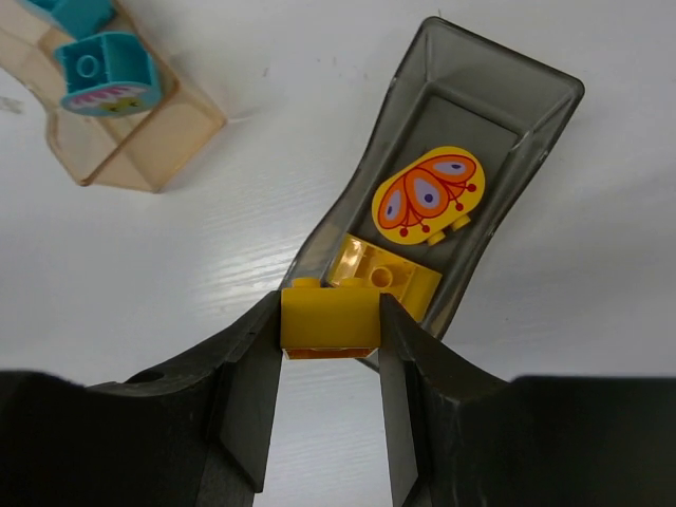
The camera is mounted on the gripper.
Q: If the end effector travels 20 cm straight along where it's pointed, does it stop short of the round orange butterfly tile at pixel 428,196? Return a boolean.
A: false
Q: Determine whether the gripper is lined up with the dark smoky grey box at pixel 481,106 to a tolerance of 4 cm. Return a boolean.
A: false
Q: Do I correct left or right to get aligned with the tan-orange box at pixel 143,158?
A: left
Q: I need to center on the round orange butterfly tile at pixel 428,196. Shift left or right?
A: right
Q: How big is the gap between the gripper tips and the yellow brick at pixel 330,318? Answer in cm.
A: 2 cm
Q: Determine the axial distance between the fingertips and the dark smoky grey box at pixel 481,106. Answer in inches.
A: 6 in
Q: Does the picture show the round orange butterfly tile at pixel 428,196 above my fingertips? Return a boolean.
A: true
